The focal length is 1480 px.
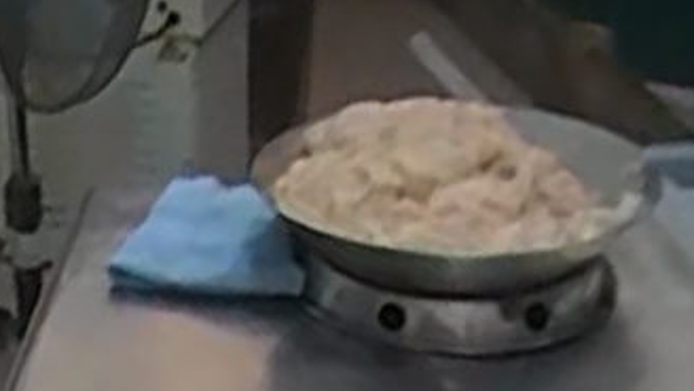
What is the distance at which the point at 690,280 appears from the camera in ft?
3.878

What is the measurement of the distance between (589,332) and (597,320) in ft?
0.047

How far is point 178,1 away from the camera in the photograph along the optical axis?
237.3 cm

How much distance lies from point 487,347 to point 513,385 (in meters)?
0.048

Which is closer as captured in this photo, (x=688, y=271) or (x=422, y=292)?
(x=422, y=292)

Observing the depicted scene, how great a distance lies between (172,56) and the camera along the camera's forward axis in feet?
7.820

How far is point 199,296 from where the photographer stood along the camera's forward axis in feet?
3.609

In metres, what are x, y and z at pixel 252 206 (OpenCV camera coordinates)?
(-0.074, 0.008, 1.163)

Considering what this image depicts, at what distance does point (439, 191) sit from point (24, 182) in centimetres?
107.9

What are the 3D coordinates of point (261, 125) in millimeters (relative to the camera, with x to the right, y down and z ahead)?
(-159, -129, 2748)

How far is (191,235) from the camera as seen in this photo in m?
1.172

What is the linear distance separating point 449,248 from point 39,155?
138.3 centimetres

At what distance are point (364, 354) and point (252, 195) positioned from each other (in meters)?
0.184

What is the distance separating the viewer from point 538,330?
42.30 inches

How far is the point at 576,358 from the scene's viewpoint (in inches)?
41.21

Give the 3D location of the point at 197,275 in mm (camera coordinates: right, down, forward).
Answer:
(-112, 61, 1114)

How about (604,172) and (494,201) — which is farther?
(604,172)

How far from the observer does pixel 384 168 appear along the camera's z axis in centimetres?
109.7

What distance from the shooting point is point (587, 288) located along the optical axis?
1.097m

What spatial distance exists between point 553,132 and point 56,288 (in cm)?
42.6
